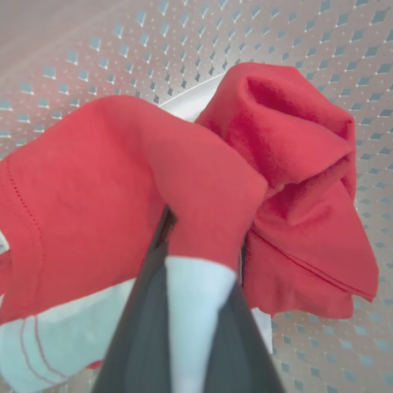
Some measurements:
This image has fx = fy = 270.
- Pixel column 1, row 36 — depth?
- ~9.1 cm
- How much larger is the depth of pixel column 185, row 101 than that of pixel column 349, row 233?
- ~6.7 cm
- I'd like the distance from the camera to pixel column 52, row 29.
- ~10.2 cm
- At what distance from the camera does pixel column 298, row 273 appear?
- ~13.9 cm
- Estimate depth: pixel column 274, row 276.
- ~14.1 cm
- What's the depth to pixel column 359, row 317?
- ~16.1 cm
